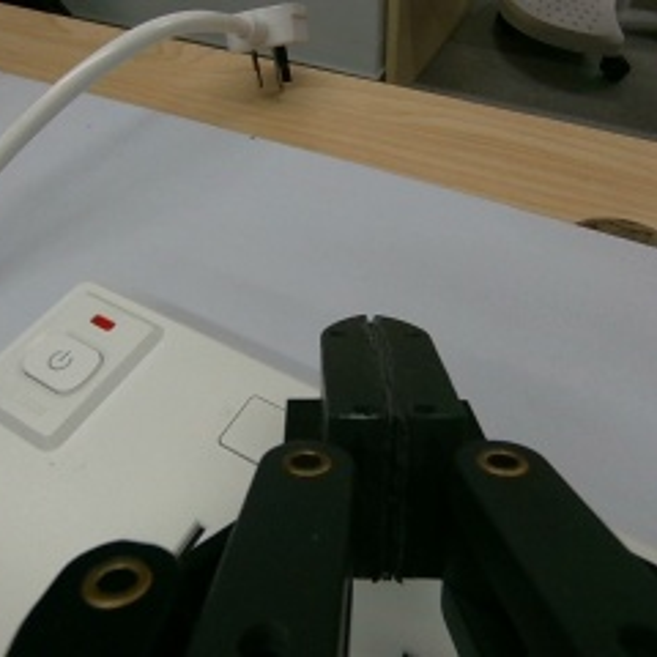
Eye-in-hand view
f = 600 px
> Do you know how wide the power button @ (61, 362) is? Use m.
The power button @ (61, 362): about 0.012 meters.
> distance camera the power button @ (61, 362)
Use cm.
I'd estimate 13.7 centimeters.
